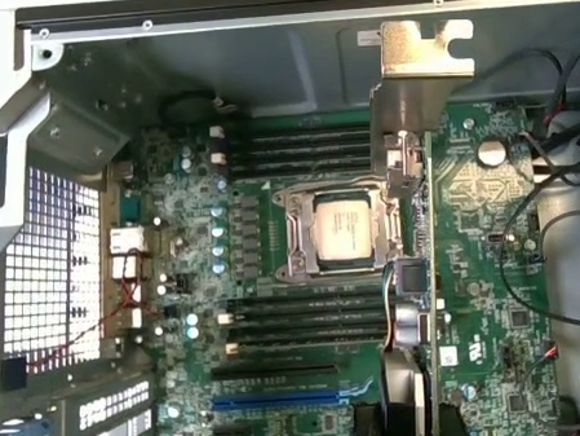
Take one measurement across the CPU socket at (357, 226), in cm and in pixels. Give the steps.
Physical size ~ 8.2 cm
Opposite edges: (287, 233), (399, 223)
Size in pixels = sqrt((399 - 287)**2 + (233 - 223)**2) = 112 px
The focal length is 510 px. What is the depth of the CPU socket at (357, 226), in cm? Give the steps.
Depth = focal length * physical size / size in pixels = 510 * 8.2 / 112 = 37.3 cm
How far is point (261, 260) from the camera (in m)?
0.37
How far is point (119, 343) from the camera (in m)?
0.35
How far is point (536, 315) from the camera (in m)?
0.36
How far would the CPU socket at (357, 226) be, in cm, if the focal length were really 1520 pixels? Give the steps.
Depth = focal length * physical size / size in pixels = 1520 * 8.2 / 112 = 111.3 cm
